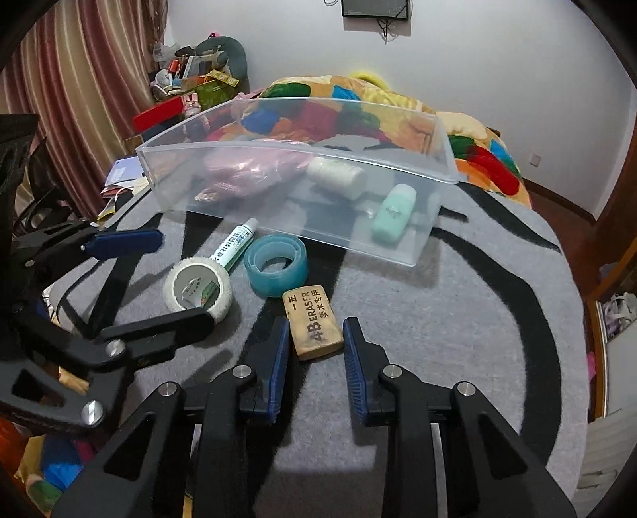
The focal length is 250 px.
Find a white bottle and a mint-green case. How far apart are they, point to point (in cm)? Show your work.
White bottle: at (337, 177), depth ≈ 13.0 cm
Mint-green case: at (393, 215), depth ≈ 13.5 cm
Offset across the image ≈ 3.9 cm
Depth offset = 13.5 - 13.0 = 0.5 cm
Distance = √(offset across the image² + depth offset²) = √(3.9² + 0.5²) = 3.9 cm
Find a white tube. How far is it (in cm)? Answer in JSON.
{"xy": [235, 243], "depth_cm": 16.3}
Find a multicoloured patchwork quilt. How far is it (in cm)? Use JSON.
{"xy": [477, 155], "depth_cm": 46.5}
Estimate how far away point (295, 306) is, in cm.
13.0
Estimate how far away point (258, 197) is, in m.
0.17
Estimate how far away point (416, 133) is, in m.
0.21
